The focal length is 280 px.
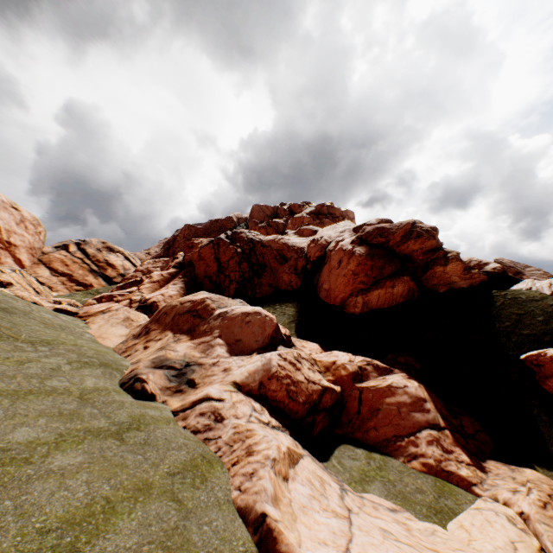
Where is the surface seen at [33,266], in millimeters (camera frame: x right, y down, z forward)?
(-40411, -1651, 45938)

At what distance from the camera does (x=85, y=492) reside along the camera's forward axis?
22.7ft

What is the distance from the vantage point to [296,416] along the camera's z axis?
14422 mm

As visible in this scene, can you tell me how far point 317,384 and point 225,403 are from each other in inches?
230

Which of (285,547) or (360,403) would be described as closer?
(285,547)

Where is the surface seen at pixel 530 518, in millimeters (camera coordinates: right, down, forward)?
(9656, 9164, 10492)

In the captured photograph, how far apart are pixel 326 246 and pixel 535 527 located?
90.8 feet

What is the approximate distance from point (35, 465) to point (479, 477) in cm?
1783

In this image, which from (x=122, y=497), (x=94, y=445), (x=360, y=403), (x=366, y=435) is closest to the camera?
(x=122, y=497)

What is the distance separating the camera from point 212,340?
17.8m

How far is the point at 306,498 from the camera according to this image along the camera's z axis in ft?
28.0

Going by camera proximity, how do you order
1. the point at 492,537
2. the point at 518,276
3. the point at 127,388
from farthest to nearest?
the point at 518,276 > the point at 127,388 > the point at 492,537

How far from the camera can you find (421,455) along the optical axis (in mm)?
14211

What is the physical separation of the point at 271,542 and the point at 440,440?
12335 millimetres

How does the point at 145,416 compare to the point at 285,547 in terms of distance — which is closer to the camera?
the point at 285,547

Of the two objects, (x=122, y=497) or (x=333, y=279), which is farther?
(x=333, y=279)

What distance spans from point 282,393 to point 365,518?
6.06 metres

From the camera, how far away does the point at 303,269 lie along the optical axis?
38.2 metres

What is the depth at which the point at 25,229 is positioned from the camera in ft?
152

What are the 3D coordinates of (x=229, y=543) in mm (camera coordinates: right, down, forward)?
(-1132, 6406, 6645)

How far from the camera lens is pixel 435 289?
1061 inches

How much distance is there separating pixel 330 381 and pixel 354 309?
38.0 feet

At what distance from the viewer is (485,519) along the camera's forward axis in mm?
10828
